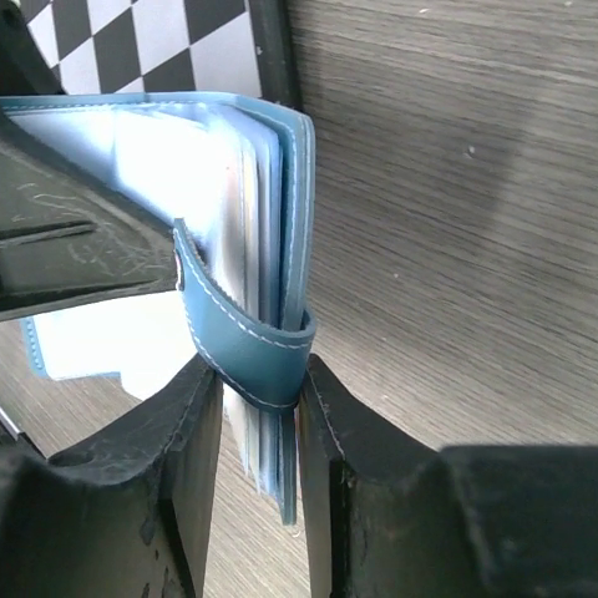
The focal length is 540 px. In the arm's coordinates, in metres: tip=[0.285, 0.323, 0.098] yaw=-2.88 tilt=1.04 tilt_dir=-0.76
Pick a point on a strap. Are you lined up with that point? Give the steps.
Strap: pixel (256, 354)
Spot straight below the gripper: (399, 335)
Offset right in the picture ~ 0.020 m (measured in the arm's xy plane; from this camera angle, the point appears left of the landing spot)
Offset up in the picture ~ 0.007 m (measured in the arm's xy plane; from this camera angle, the point appears below the landing spot)
Picture right, in the arm's axes = (cos(yaw), sin(yaw)) = (cos(-2.88), sin(-2.88)) = (-0.966, -0.259)
Picture up, in the arm's axes = (-sin(yaw), cos(yaw)) = (0.259, -0.966)
Move = offset right * picture right + offset up * picture up = 0.020 * (-0.966, -0.259) + 0.007 * (0.259, -0.966) = (-0.018, -0.012) m
Goal = tip + move = (0.285, 0.323) + (-0.018, -0.012) = (0.267, 0.311) m
Length of the move = sqrt((-0.018)**2 + (-0.012)**2) = 0.022 m
Lined up (within 0.02 m)? 0.022 >= 0.02, so no
